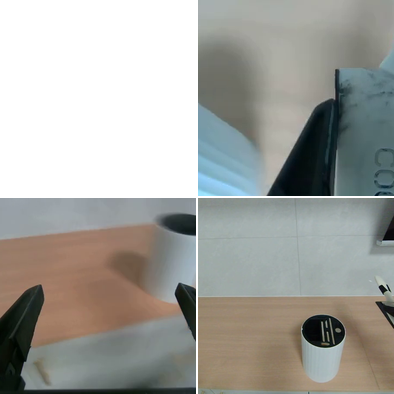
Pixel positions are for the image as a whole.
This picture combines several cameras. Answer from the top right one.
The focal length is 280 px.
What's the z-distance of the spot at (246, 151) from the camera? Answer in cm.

Roughly 35.9 centimetres from the viewpoint.

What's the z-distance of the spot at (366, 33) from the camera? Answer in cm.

Roughly 50.9 centimetres from the viewpoint.

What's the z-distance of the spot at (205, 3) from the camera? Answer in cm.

Roughly 62.6 centimetres from the viewpoint.

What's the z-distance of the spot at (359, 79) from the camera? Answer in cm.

Roughly 12.9 centimetres from the viewpoint.

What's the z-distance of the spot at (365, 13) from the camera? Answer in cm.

Roughly 53.1 centimetres from the viewpoint.

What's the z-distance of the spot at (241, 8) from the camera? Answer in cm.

Roughly 60.0 centimetres from the viewpoint.

